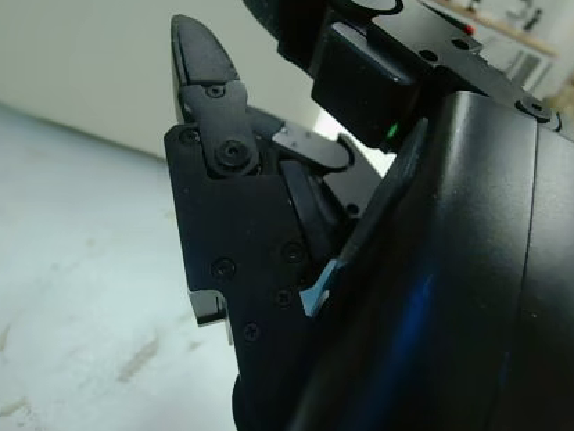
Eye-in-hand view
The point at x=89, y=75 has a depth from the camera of 25.5 cm.
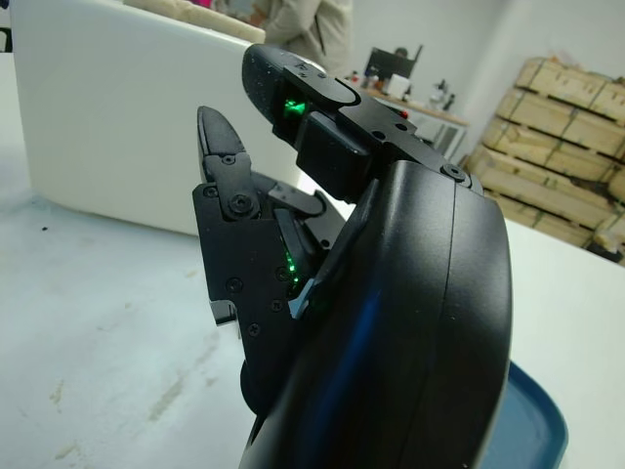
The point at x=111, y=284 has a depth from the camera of 20.6 cm.
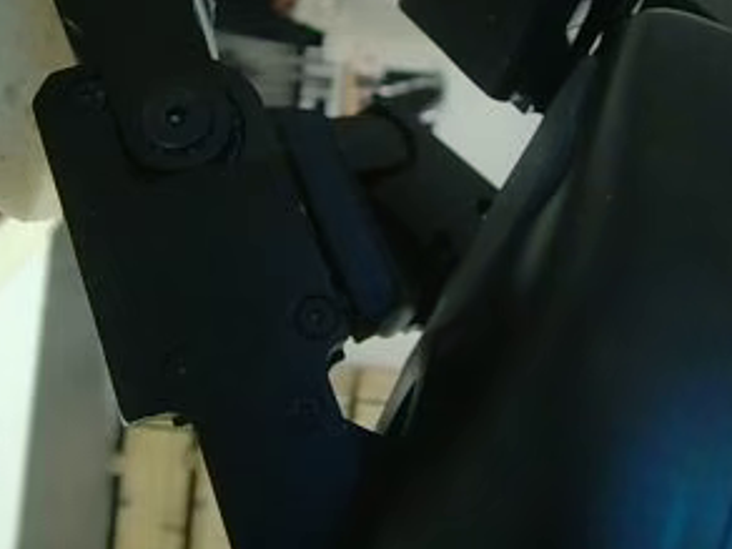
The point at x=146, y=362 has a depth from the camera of 7.3 cm.
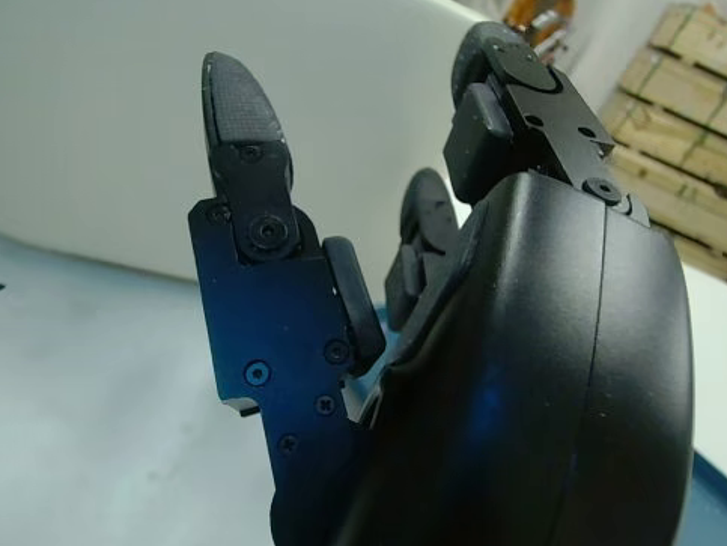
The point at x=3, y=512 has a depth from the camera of 13.7 cm.
